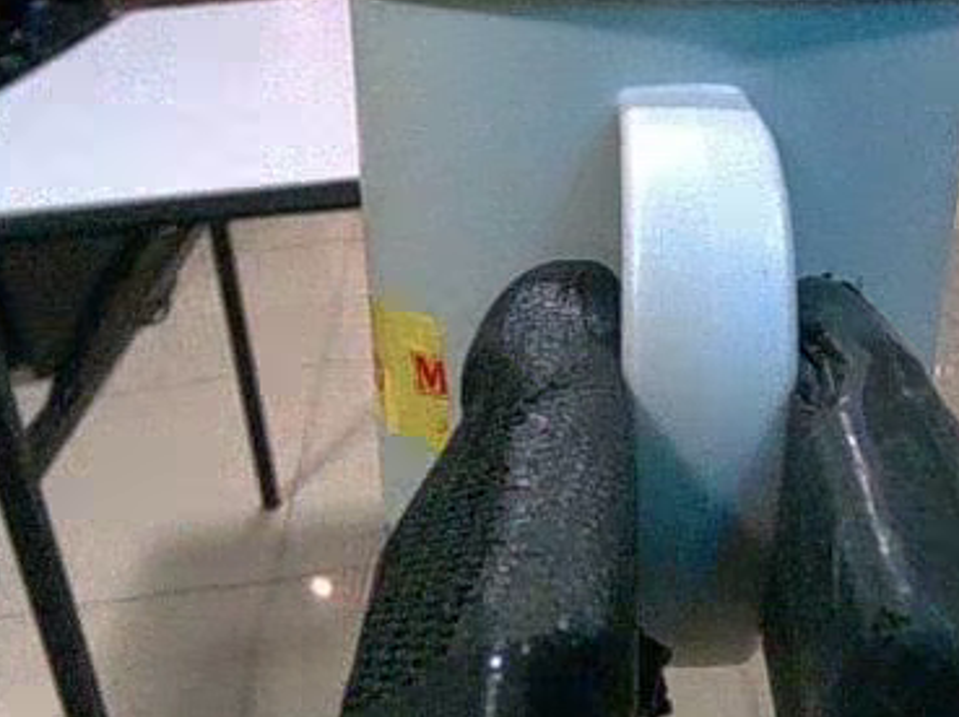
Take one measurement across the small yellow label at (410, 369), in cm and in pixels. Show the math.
Real size ≈ 1.5 cm
Endpoints: (404, 312), (418, 436)
Apparent size = √((418 - 404)² + (436 - 312)²) = 125 px
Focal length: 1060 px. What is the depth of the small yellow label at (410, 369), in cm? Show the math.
Depth = focal length × real size / apparent size = 1060 × 1.5 / 125 = 12.7 cm
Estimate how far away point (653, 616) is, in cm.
8.1
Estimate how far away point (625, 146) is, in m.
0.08
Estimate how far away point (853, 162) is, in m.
0.10
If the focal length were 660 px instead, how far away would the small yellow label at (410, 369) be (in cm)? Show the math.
Depth = focal length × real size / apparent size = 660 × 1.5 / 125 = 7.9 cm
